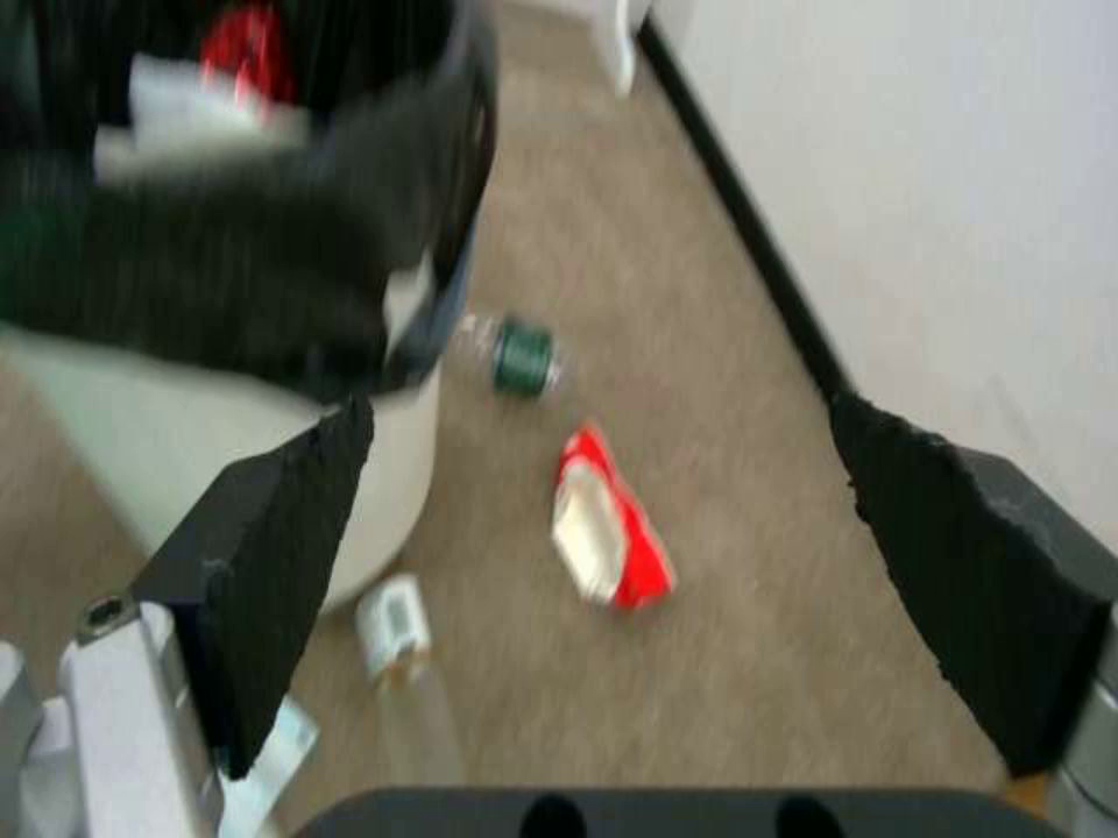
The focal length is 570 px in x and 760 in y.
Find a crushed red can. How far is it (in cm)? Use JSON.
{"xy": [615, 556], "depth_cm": 55.6}
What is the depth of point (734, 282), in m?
0.915
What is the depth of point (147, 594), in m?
0.070
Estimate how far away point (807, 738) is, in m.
0.616
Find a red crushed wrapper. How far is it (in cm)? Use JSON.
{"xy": [246, 48], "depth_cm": 38.4}
